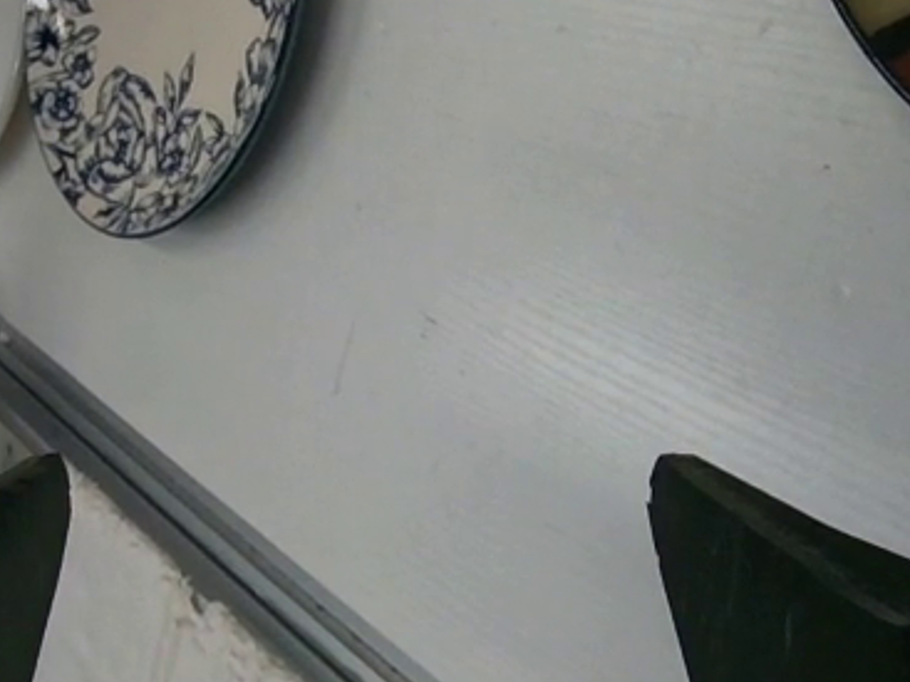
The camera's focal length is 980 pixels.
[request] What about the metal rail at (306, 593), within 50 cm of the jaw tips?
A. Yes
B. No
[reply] A
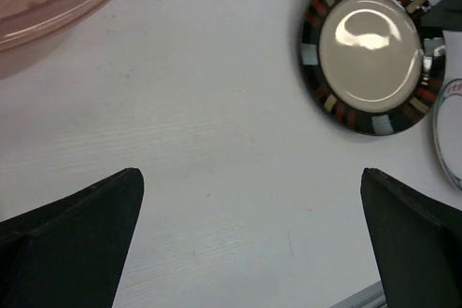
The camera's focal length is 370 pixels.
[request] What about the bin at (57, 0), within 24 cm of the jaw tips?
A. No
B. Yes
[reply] B
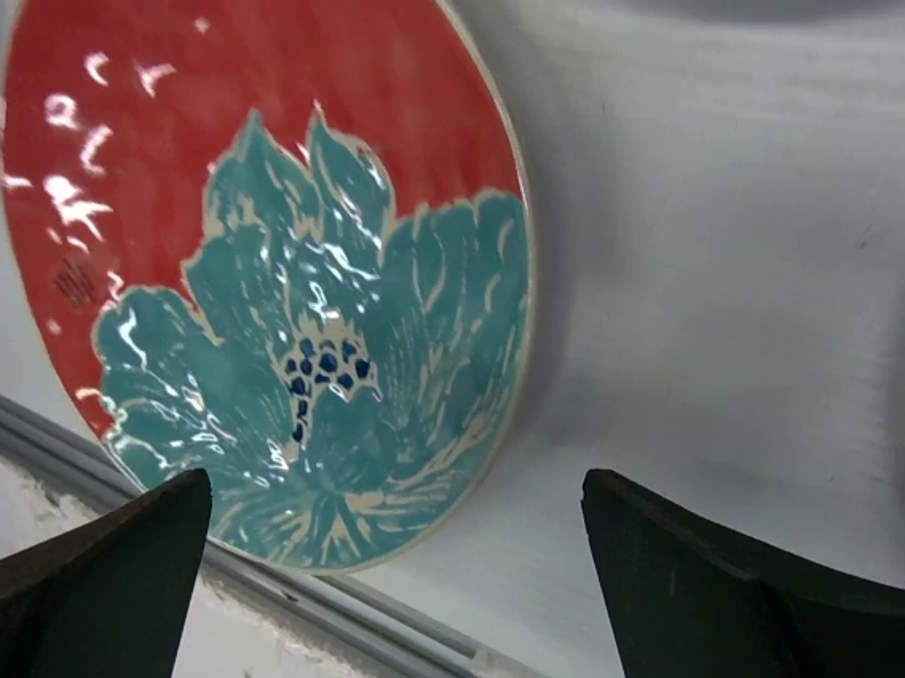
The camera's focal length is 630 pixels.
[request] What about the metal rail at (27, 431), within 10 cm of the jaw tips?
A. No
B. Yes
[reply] A
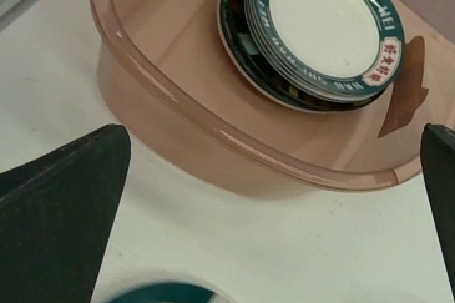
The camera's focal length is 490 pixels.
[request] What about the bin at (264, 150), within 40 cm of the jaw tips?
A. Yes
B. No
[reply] A
